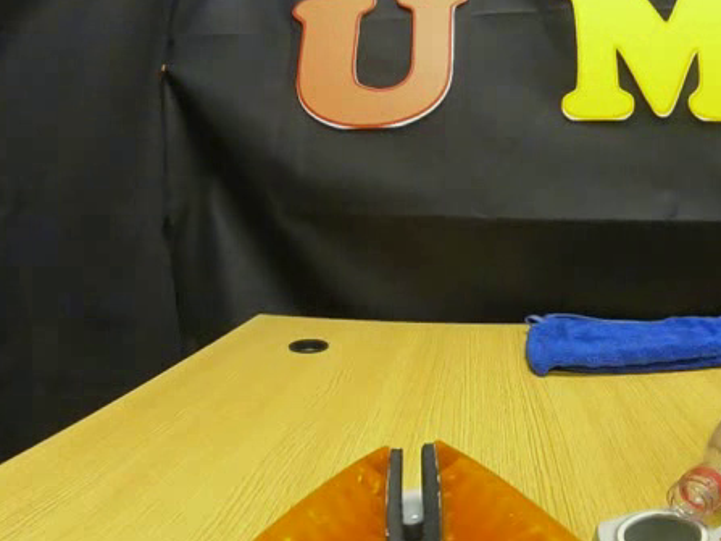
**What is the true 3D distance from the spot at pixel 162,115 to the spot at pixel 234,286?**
39.6cm

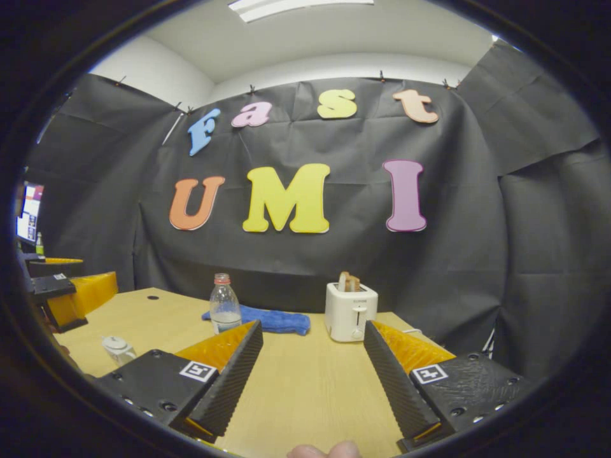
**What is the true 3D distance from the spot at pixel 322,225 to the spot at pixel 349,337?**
42.5cm

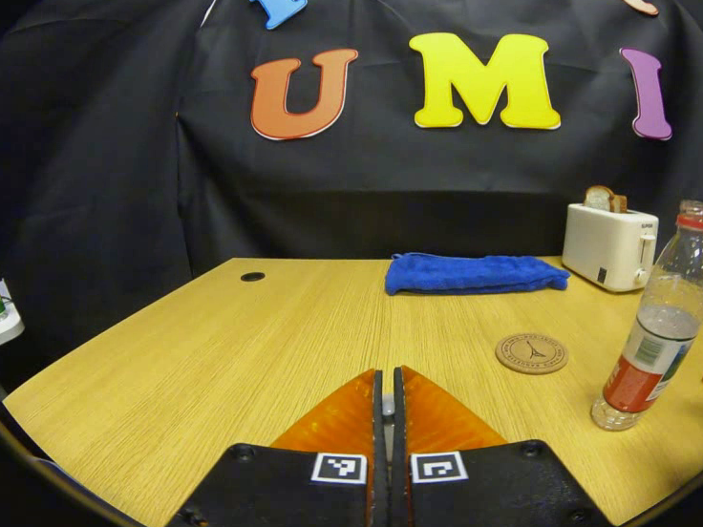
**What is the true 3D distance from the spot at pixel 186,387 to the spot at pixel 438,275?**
44.4cm

